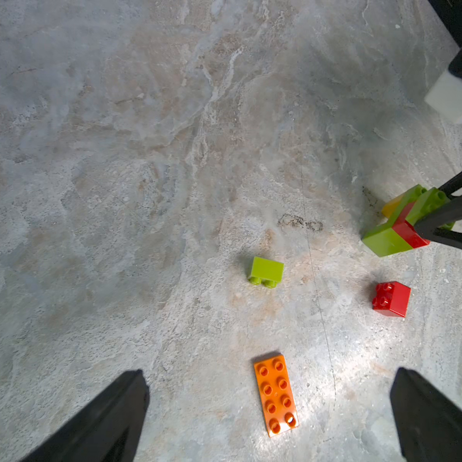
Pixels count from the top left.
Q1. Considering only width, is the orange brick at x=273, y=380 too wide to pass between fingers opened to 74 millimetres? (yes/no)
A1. no

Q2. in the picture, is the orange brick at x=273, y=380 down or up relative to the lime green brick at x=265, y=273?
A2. down

